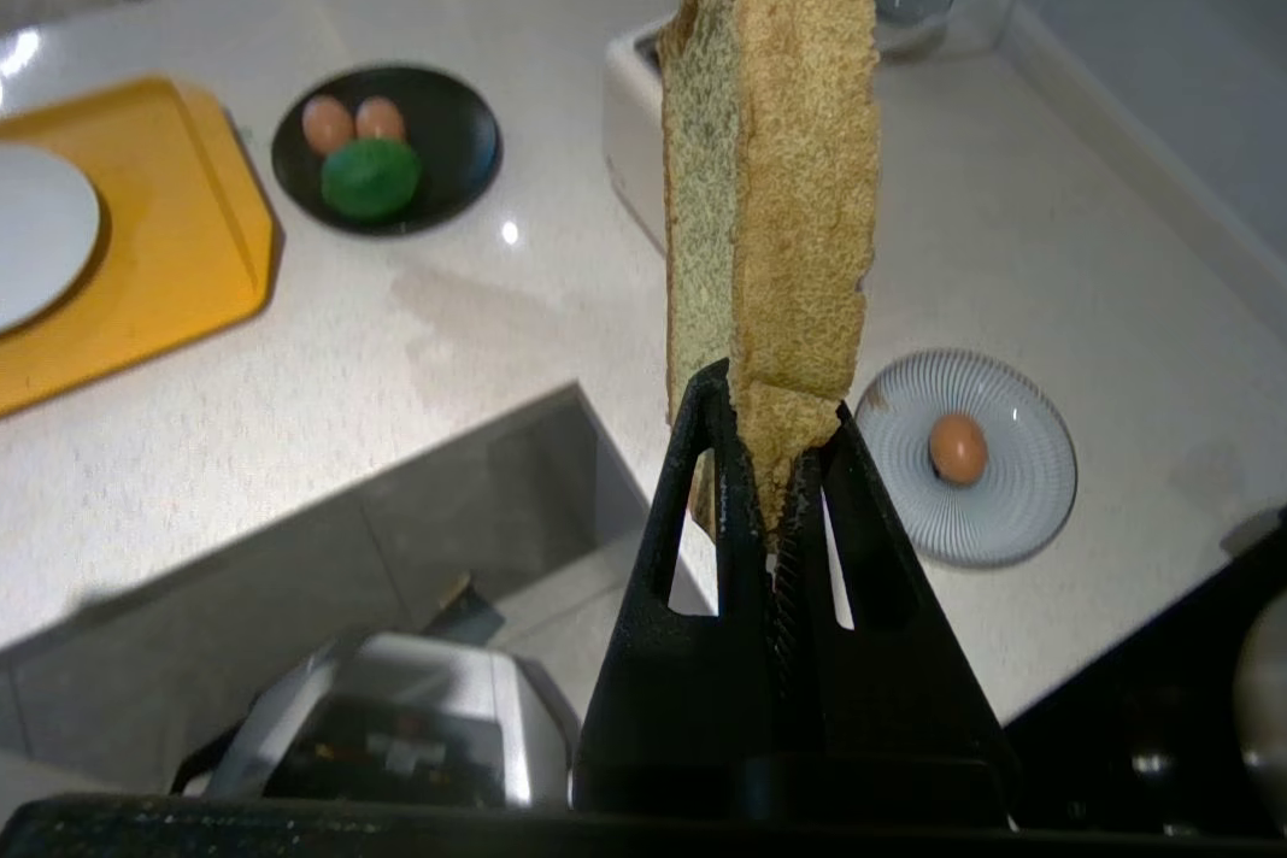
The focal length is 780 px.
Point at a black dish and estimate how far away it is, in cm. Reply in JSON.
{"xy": [453, 127], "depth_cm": 74.0}
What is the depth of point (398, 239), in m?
0.693
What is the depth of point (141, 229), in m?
0.675
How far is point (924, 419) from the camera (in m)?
0.650
